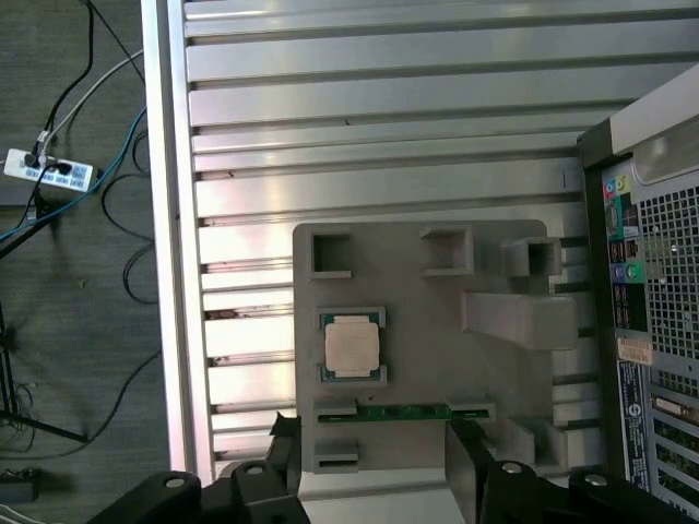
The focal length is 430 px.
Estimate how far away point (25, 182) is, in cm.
115.3
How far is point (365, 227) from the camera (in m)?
0.366
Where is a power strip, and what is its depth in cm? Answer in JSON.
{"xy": [76, 180], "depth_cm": 116.8}
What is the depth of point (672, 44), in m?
0.383
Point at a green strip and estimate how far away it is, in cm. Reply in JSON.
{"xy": [433, 412], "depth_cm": 34.7}
